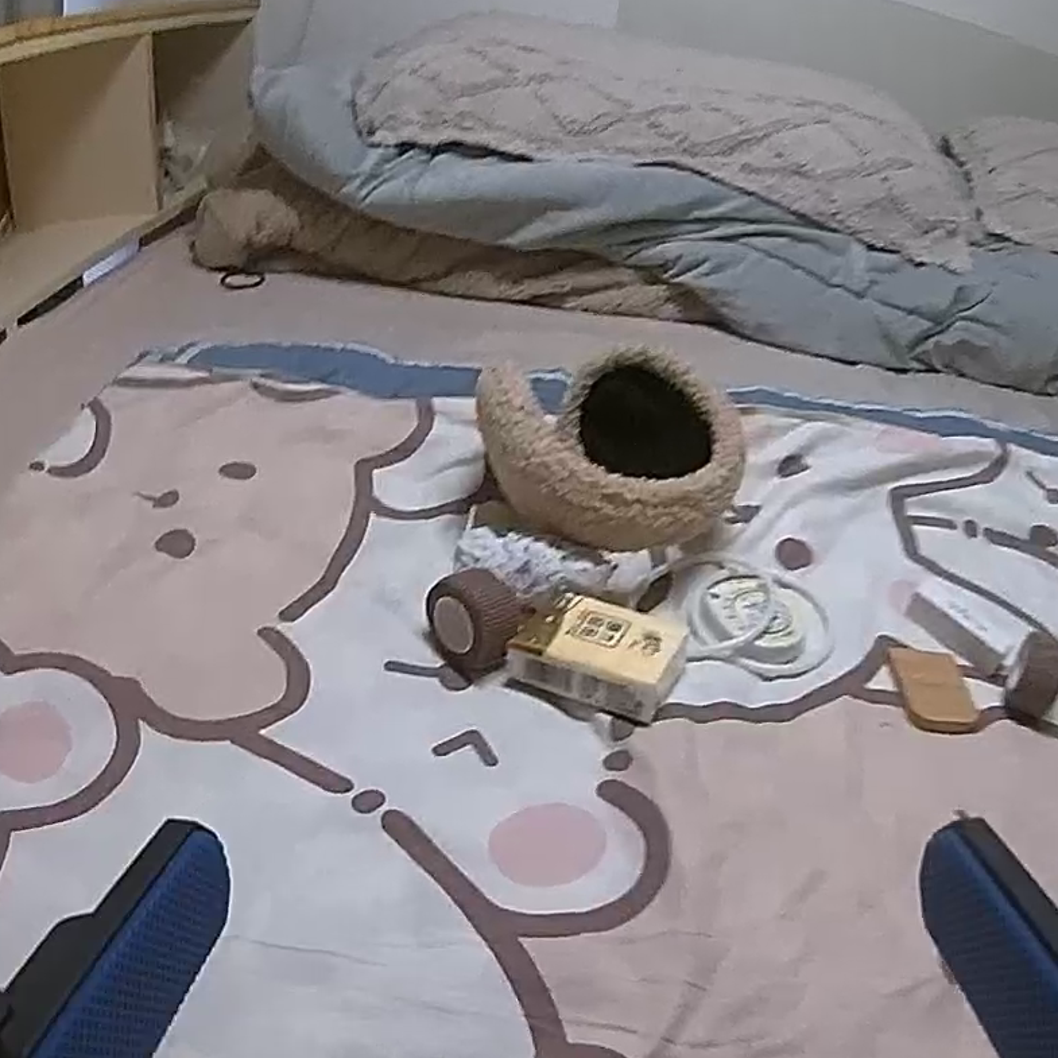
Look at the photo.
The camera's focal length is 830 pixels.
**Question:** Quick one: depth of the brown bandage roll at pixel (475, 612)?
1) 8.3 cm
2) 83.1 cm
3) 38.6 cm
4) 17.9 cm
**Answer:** 3

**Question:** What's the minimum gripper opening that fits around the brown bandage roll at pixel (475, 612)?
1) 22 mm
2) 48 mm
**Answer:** 2

